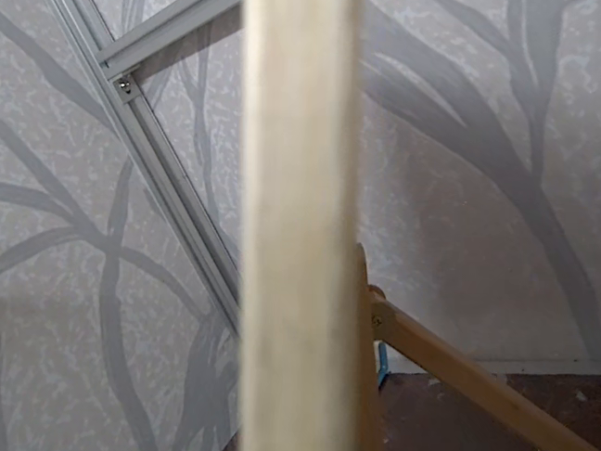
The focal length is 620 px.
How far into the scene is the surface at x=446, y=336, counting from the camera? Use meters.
About 0.640 meters
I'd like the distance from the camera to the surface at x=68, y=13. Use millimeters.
About 662 millimeters
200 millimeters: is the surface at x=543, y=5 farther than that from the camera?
Yes
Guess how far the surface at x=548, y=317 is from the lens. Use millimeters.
About 563 millimeters
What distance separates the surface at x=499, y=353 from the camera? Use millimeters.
About 613 millimeters
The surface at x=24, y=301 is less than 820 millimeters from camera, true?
Yes
